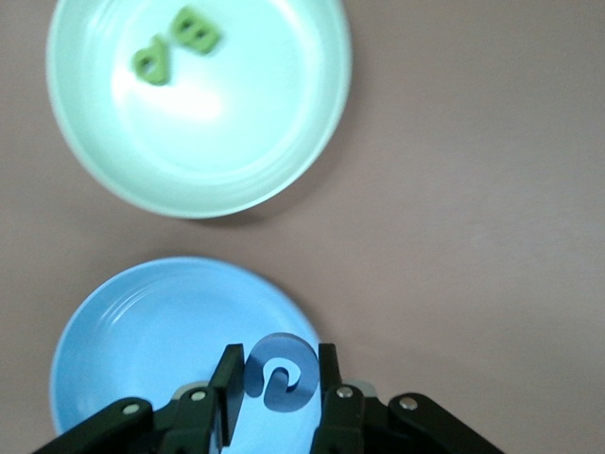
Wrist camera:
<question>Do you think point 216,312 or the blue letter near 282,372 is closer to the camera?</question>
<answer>the blue letter near 282,372</answer>
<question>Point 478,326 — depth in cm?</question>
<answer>approximately 27.0cm</answer>
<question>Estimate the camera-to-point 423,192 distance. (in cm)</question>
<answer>approximately 26.6cm</answer>
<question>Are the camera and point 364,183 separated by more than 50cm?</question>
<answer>no</answer>
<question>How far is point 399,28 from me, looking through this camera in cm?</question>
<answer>approximately 25.8cm</answer>
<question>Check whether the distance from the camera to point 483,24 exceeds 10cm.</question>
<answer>yes</answer>
